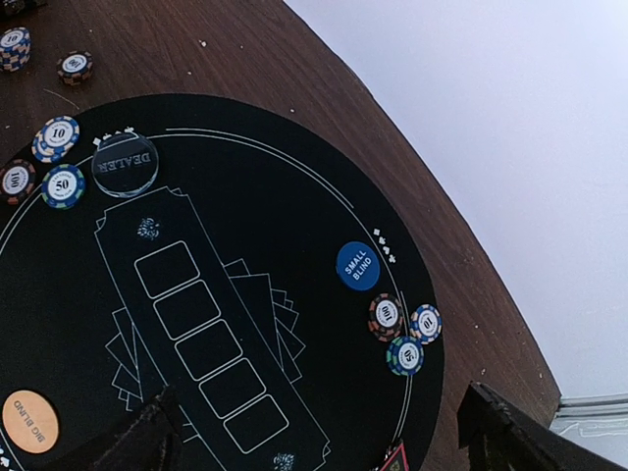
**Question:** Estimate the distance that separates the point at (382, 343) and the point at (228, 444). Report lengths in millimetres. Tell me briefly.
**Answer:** About 168 mm.

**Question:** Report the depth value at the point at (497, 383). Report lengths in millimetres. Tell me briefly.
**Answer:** 361 mm, roughly.

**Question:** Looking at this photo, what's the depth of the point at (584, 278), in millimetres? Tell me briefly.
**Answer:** I'd estimate 342 mm.

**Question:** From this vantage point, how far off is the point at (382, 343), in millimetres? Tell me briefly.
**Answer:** Roughly 304 mm.

